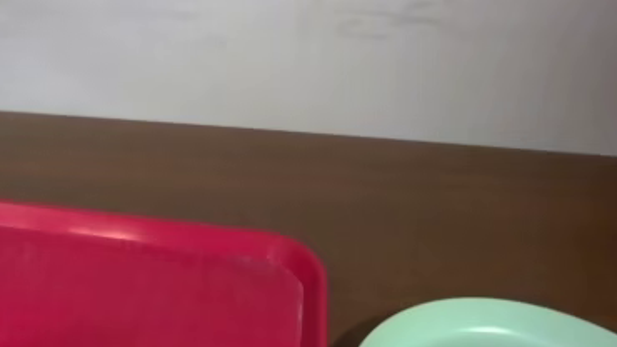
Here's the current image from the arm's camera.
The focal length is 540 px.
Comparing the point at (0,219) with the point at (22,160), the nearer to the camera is the point at (0,219).
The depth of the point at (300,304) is fourteen inches.
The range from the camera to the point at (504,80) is twenty-four inches.
